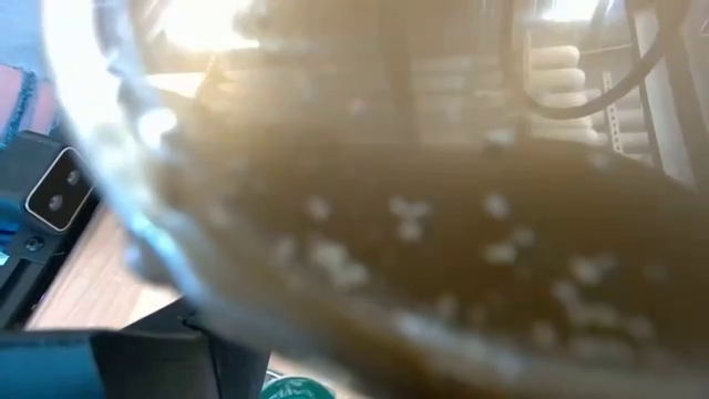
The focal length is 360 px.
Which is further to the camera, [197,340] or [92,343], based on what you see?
[197,340]

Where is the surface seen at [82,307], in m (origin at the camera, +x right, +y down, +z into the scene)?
(-0.170, 0.069, 0.224)

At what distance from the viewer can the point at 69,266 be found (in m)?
0.231

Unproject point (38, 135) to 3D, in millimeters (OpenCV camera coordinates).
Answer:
(-180, -35, 204)

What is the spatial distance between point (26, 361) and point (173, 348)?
1.8 cm

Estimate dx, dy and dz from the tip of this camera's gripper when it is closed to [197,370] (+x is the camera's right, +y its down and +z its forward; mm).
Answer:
(-35, 8, -53)

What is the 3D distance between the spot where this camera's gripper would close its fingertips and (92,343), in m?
0.083

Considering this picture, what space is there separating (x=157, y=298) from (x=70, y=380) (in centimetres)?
23.3

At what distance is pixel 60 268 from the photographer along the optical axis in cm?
23.0

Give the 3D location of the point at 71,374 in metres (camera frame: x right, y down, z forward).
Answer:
(-0.027, 0.017, 0.035)

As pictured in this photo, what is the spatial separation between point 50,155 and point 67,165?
1.1 centimetres

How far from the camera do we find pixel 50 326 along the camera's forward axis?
216mm

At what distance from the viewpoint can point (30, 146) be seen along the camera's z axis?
0.654 feet

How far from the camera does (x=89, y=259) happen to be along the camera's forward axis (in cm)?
23.6

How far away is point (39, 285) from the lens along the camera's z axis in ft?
0.731

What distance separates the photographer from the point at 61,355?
34 mm

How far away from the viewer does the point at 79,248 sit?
23.7 cm

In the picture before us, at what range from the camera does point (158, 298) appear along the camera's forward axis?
0.783ft
